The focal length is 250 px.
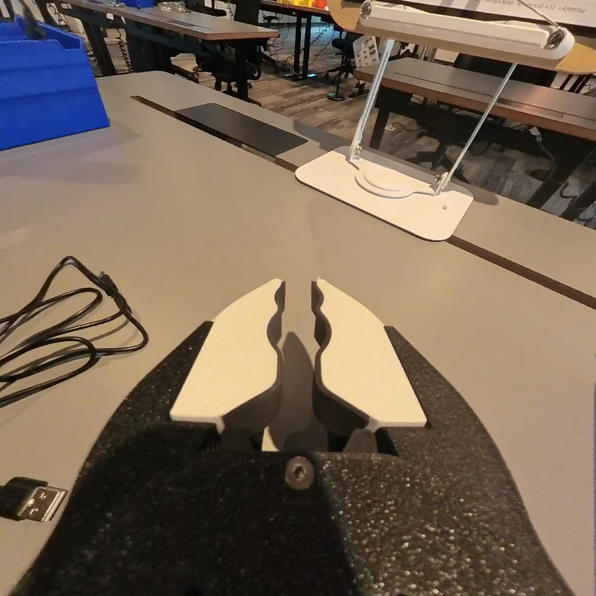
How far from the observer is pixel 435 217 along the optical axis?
31.8 centimetres

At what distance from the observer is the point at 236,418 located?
2.55 inches

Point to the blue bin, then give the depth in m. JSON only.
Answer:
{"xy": [42, 97], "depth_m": 0.334}

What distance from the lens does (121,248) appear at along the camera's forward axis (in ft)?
0.80

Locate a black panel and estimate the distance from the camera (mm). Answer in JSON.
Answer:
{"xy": [241, 129], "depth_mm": 451}

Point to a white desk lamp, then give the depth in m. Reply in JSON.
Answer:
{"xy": [387, 190], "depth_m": 0.339}

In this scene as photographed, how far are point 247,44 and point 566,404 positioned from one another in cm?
305.7

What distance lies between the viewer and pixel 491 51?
252mm

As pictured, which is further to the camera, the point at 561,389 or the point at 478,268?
the point at 478,268

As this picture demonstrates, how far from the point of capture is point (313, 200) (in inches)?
12.81

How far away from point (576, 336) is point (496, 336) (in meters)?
0.08

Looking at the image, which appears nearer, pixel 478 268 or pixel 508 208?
pixel 478 268

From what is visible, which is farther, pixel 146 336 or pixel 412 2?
pixel 412 2

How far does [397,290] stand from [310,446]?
158 millimetres

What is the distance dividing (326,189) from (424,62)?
1.99 meters

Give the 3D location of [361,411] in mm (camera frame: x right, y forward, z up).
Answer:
(16, 64, -29)

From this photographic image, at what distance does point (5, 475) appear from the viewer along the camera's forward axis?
0.13 m

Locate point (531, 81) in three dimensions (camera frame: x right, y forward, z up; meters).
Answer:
(1.798, 1.928, 1.667)

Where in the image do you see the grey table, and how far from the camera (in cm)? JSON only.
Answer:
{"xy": [225, 225], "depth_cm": 27.7}

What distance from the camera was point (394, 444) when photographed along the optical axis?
5.7 centimetres

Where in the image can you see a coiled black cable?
(80, 325)

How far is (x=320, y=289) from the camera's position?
115mm
